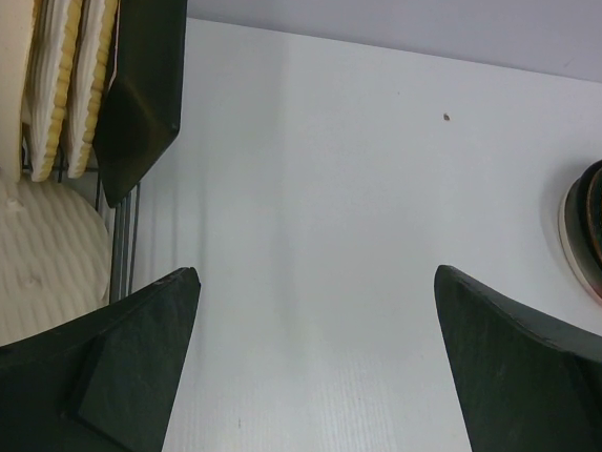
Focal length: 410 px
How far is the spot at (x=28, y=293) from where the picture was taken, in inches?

Roughly 10.9 inches.

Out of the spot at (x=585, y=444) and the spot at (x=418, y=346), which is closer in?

The spot at (x=585, y=444).

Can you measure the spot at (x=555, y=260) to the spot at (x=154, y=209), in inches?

Roughly 18.6 inches.

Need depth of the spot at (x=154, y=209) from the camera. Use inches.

Roughly 15.3 inches.

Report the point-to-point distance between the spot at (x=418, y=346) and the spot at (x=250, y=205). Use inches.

Roughly 8.8 inches.

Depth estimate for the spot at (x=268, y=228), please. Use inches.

Roughly 16.2 inches.

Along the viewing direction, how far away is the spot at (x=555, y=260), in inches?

Roughly 19.7 inches.

